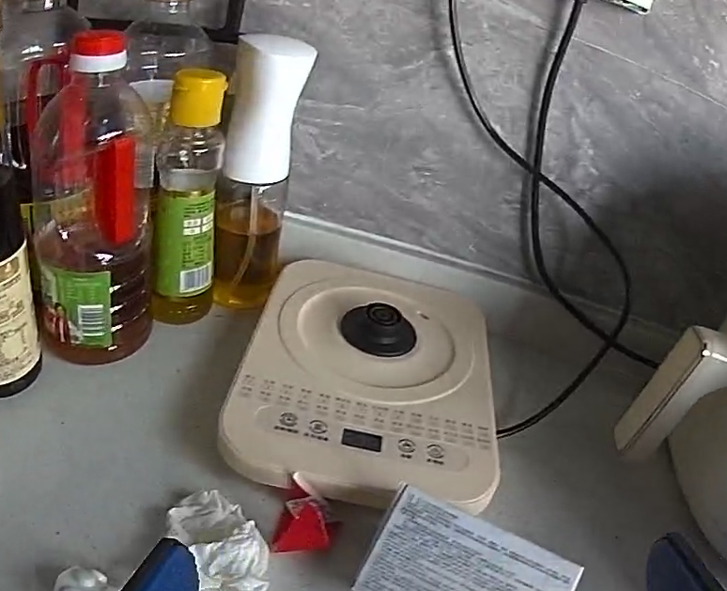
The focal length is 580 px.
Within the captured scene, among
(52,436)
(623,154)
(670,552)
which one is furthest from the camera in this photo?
(623,154)

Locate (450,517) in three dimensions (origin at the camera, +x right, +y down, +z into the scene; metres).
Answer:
(0.042, 0.109, 0.270)

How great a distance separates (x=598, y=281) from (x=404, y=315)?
0.574 feet

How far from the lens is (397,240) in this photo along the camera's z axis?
0.487 metres

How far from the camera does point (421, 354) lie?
406 millimetres

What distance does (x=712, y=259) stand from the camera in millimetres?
438

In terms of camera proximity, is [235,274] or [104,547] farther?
[235,274]

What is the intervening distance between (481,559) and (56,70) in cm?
39.1

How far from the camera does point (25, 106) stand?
1.089ft

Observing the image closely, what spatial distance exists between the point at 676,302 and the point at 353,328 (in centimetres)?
29.2

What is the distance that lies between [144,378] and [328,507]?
158mm

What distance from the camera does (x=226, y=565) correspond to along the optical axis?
254 millimetres

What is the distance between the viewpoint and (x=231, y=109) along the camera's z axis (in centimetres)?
37.9

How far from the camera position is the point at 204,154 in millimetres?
365

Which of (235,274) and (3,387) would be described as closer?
(3,387)

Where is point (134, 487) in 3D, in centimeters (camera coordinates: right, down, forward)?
(-13.1, 10.3, 29.6)

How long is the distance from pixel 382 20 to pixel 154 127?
180 millimetres

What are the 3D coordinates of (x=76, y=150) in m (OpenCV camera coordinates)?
(-0.164, -0.087, 0.295)

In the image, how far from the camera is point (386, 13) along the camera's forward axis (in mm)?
393

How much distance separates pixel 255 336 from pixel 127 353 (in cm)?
9.2

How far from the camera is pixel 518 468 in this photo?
0.367m

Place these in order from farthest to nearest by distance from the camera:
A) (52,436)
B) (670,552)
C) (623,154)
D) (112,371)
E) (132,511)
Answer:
(623,154), (112,371), (52,436), (132,511), (670,552)

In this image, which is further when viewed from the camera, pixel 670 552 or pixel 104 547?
pixel 104 547
